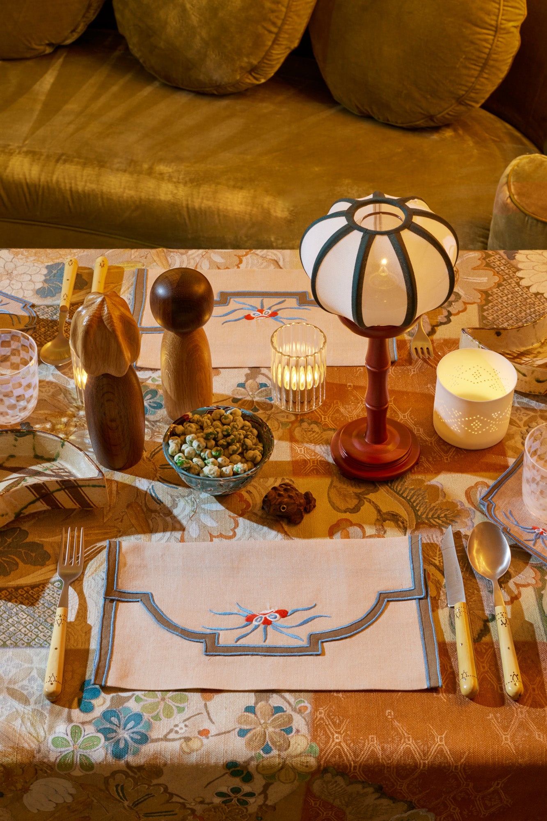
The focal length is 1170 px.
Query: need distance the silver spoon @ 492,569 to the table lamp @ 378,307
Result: Approx. 0.35 meters.
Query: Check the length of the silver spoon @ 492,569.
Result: Approx. 0.22 meters.
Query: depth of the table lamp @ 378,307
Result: Approx. 1.37 meters.
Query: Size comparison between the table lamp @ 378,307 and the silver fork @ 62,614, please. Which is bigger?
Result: The table lamp.
